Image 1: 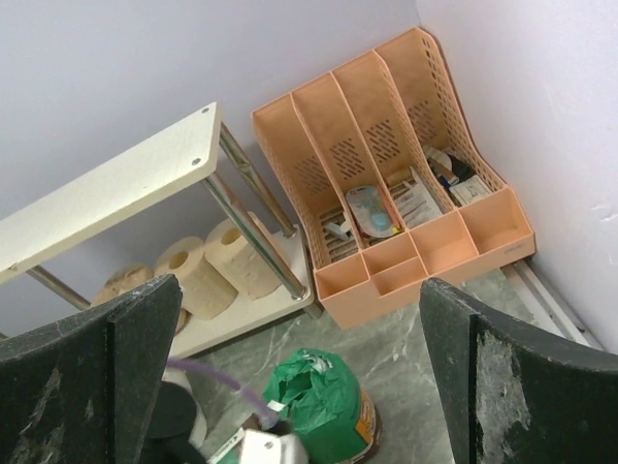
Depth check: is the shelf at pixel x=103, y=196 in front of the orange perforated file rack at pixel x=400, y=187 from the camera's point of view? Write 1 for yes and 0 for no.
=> 1
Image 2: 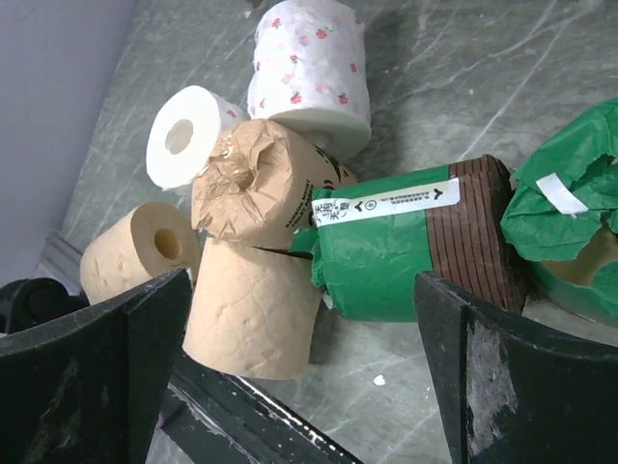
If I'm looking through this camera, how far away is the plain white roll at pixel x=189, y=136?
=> Looks like 38.3 centimeters.
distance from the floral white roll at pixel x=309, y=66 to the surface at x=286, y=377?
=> Roughly 26.6 centimeters.
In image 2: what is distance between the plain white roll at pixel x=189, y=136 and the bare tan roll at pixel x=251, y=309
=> About 19.1 centimeters apart.
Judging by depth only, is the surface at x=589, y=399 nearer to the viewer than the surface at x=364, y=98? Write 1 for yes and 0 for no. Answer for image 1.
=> 1
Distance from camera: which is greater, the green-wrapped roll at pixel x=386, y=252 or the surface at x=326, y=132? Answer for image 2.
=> I think the surface at x=326, y=132.
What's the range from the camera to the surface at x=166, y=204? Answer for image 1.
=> I'd estimate 86.4 centimeters.
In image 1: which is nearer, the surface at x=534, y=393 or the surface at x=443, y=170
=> The surface at x=534, y=393 is the nearer one.
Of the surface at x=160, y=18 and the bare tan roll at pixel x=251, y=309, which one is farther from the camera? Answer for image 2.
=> The surface at x=160, y=18 lies farther out.
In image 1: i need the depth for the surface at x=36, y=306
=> The depth is 98.6 centimeters.
